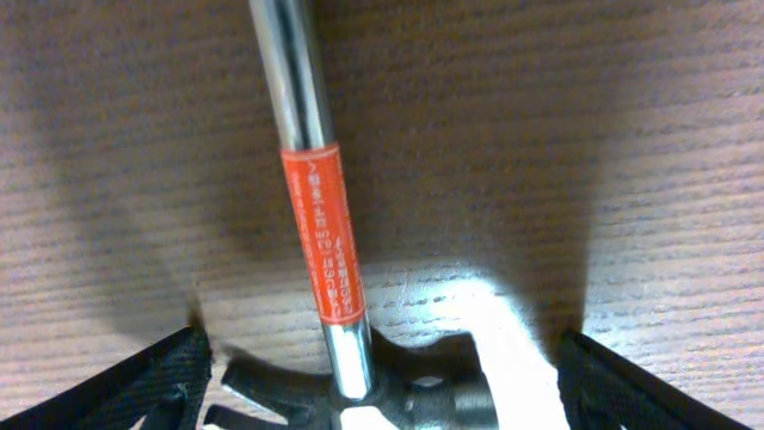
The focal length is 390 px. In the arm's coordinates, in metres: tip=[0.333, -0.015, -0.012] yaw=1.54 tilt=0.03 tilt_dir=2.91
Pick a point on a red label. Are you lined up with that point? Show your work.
Red label: pixel (312, 166)
Where the gripper would land: (380, 352)
Offset right in the image ≈ -0.012 m
Offset up in the image ≈ 0.051 m
Image right, in the arm's axes = (cos(yaw), sin(yaw)) = (cos(1.54), sin(1.54)) = (0.031, 1.000)
Image up, in the arm's axes = (-sin(yaw), cos(yaw)) = (-1.000, 0.031)
Move = offset right × image right + offset up × image up = -0.012 × (0.031, 1.000) + 0.051 × (-1.000, 0.031) = (-0.051, -0.010) m
Target = tip + move = (0.333, -0.015) + (-0.051, -0.010) = (0.282, -0.025) m
Distance to move = √((-0.051)² + (-0.010)²) = 0.052 m
Lined up (within 0.02 m)? 0.052 ≥ 0.02, so no
